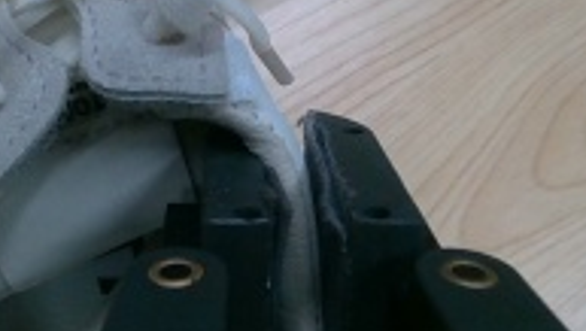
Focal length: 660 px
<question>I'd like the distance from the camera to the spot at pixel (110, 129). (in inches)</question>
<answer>Roughly 3.6 in</answer>
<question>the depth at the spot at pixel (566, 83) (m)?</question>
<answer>Roughly 0.198 m</answer>
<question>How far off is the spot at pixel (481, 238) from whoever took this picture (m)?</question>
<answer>Roughly 0.175 m</answer>
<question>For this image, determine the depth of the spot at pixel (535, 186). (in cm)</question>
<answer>Roughly 18.4 cm</answer>
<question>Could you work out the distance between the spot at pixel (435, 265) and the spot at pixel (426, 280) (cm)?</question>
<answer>Roughly 0.3 cm</answer>
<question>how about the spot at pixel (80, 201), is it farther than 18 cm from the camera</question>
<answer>No</answer>
